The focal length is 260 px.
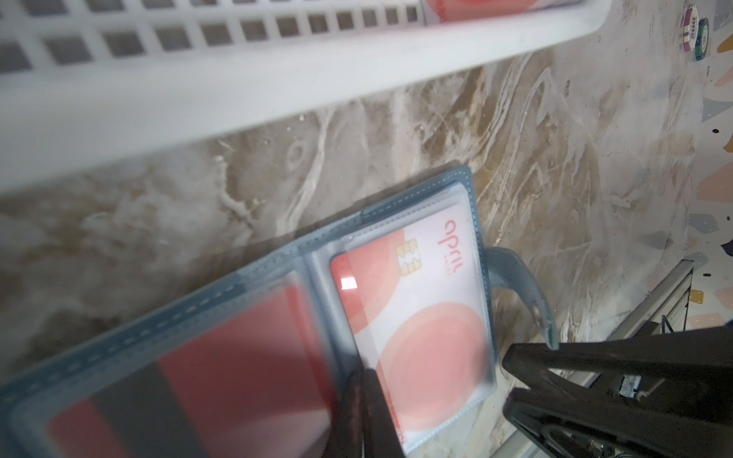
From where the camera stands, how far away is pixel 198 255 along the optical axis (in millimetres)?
69

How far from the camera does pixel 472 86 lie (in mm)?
115

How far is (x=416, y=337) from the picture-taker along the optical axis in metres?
0.099

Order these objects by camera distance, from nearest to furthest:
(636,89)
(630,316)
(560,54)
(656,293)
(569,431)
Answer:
(569,431)
(560,54)
(636,89)
(630,316)
(656,293)

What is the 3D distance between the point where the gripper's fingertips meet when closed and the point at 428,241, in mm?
56

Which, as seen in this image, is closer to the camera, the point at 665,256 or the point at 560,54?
the point at 560,54

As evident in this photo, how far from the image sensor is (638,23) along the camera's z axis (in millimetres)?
199

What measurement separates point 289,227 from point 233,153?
25mm

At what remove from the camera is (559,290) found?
0.183 meters

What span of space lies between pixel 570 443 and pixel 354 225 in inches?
4.51

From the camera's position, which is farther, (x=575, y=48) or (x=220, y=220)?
(x=575, y=48)

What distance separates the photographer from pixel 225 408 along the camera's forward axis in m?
0.065

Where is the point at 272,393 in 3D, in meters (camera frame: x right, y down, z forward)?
(-0.025, 0.040, 0.072)

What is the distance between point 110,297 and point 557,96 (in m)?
0.218

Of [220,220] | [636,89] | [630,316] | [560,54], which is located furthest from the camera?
[630,316]

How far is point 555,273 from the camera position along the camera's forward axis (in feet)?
0.579

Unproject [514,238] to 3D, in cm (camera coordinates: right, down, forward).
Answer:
(8.6, -0.1, 14.6)

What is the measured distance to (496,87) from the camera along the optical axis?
12.3 centimetres

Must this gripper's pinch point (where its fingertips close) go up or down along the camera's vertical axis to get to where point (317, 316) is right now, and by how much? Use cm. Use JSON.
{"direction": "up", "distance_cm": 2.9}

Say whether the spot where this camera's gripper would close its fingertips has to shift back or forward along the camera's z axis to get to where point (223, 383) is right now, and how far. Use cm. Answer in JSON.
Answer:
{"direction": "back", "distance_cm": 2.9}

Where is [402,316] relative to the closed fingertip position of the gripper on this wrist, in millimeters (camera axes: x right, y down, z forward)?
(16, -25, 1)

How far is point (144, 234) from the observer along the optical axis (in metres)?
0.063

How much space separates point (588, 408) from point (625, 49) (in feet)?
0.800

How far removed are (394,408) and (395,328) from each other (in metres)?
0.031

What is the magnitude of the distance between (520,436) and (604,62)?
0.251 m

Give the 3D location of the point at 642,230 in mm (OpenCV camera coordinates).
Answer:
(290, -11, 266)

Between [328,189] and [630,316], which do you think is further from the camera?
[630,316]
